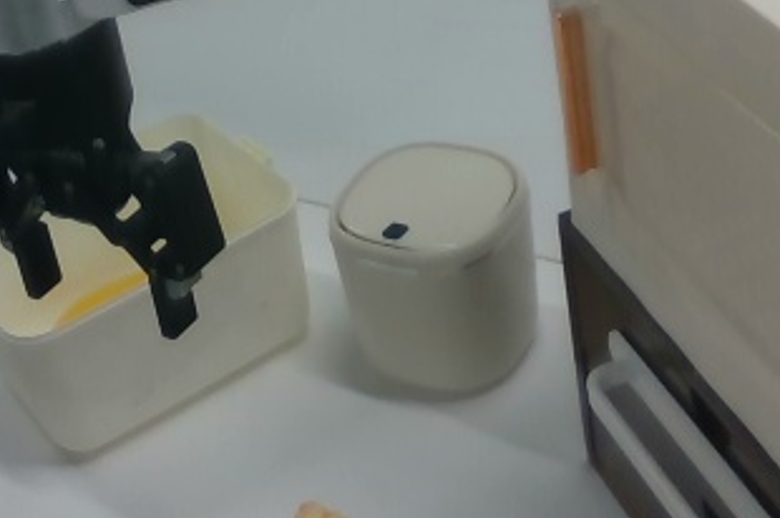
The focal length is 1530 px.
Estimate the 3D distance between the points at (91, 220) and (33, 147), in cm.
5.2
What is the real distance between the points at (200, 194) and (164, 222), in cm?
2.2
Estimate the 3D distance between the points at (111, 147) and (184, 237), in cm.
5.3
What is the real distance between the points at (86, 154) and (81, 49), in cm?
5.6
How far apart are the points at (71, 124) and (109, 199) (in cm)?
4.8
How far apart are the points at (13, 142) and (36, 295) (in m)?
0.133
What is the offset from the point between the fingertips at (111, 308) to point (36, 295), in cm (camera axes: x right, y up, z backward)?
-4.0, 0.5, -1.9
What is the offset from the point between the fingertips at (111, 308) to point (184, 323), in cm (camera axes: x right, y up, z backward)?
3.8, -0.3, 4.3
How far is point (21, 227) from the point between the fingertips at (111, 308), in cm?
6.2
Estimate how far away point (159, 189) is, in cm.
68.5
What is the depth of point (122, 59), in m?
0.700
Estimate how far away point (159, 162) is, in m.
0.690
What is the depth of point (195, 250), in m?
0.709
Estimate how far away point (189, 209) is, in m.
0.698
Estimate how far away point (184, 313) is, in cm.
73.3
